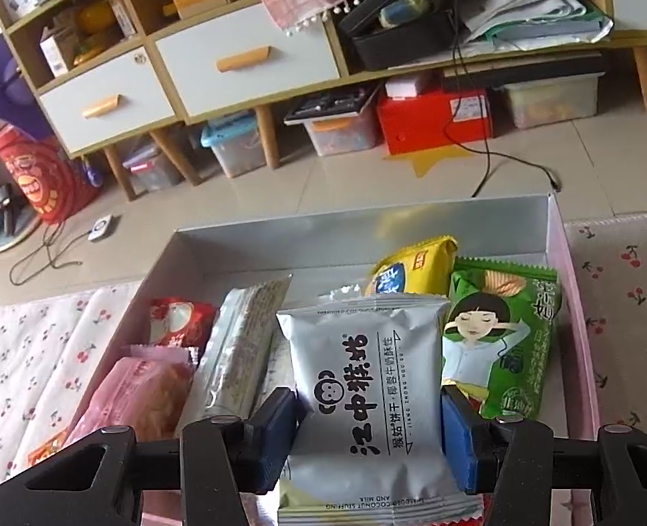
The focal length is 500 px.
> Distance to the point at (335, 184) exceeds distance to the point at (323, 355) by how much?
approximately 35.6 in
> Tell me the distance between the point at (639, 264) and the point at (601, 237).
approximately 1.3 in
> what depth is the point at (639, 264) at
approximately 9.9 in
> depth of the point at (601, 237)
approximately 10.9 in
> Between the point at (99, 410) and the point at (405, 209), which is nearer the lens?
the point at (99, 410)
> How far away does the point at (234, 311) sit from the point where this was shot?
approximately 11.0 in
